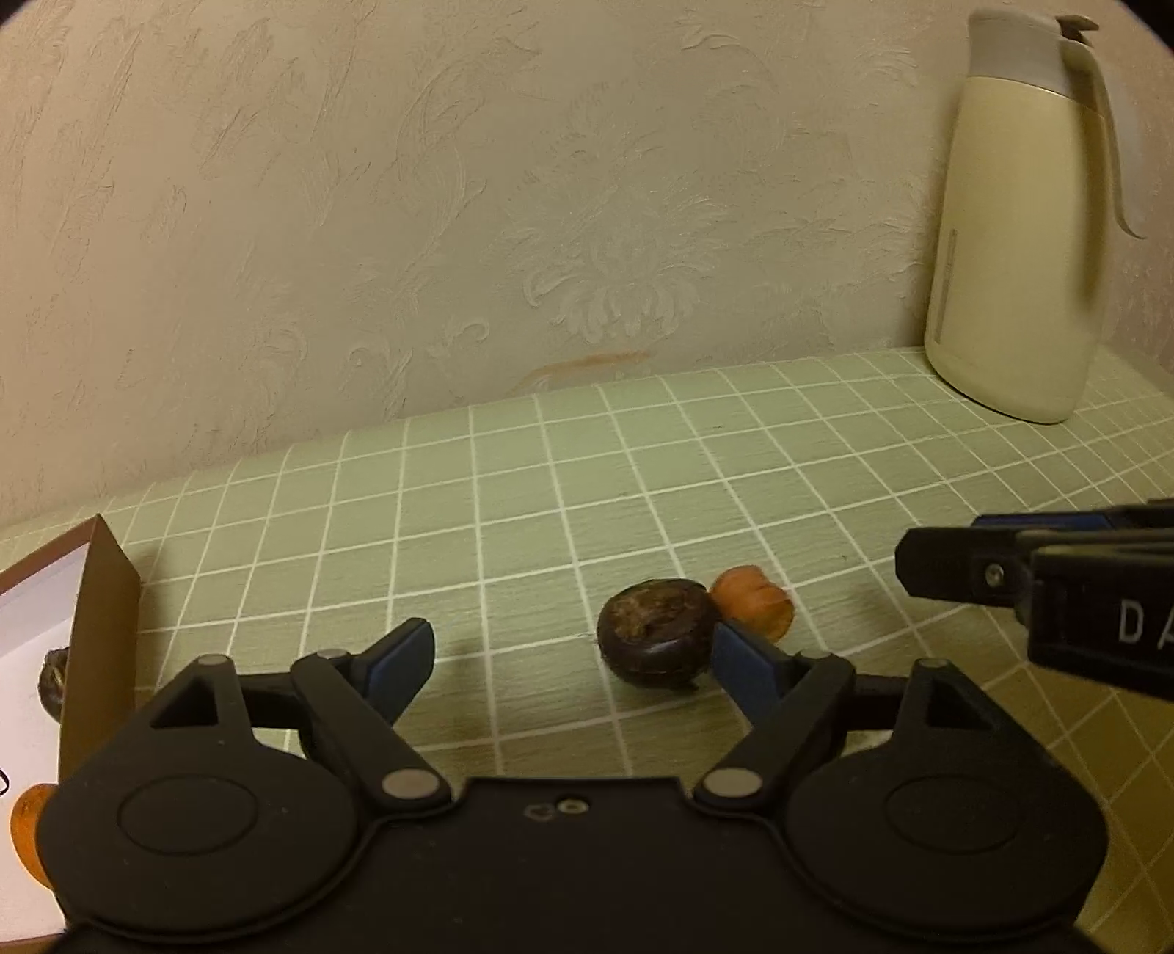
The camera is 0.154 m above the table.
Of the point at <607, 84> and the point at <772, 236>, the point at <772, 236> is lower.
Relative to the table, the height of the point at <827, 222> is 0.087 m.
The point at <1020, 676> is 0.000 m above the table.
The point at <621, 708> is 0.000 m above the table.
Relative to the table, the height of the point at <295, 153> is 0.167 m.
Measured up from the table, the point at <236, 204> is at 0.150 m.
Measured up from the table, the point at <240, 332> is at 0.072 m.
